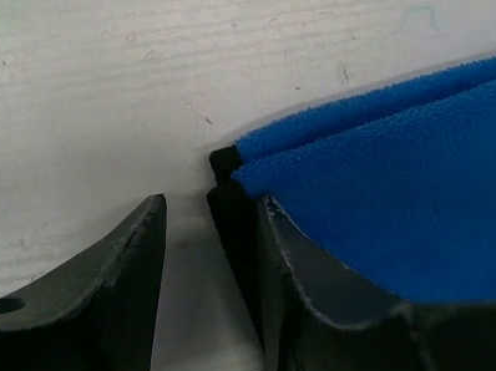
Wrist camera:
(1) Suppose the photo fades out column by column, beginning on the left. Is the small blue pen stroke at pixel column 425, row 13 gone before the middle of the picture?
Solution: no
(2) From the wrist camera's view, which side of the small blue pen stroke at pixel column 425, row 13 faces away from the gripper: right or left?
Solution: right
